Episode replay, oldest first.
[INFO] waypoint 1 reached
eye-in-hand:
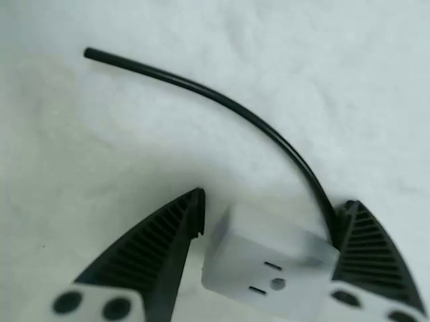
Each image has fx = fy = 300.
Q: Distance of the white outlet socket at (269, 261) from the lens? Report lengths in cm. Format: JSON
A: {"value_cm": 10.5}
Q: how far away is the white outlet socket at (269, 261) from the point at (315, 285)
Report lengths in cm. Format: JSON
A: {"value_cm": 1.8}
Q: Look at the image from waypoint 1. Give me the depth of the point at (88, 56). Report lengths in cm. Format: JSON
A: {"value_cm": 10.3}
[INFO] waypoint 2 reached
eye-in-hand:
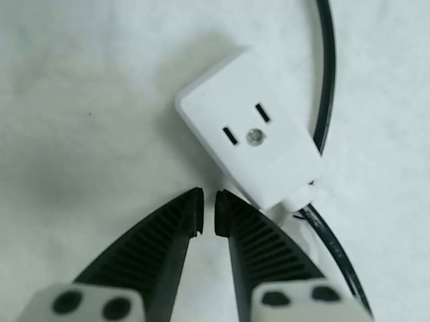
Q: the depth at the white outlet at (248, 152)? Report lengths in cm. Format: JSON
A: {"value_cm": 11.1}
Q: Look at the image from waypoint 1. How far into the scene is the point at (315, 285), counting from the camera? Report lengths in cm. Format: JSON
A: {"value_cm": 10.7}
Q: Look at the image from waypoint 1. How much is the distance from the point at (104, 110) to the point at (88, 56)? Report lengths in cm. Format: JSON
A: {"value_cm": 2.0}
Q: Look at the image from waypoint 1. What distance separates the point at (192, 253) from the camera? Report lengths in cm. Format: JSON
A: {"value_cm": 13.4}
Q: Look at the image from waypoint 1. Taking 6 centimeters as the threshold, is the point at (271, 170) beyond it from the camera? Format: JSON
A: {"value": true}
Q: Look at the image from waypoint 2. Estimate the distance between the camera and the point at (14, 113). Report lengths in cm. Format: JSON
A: {"value_cm": 12.2}
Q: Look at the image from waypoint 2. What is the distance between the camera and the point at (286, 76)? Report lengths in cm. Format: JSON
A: {"value_cm": 11.9}
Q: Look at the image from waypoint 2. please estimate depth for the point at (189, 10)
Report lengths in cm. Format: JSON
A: {"value_cm": 11.5}
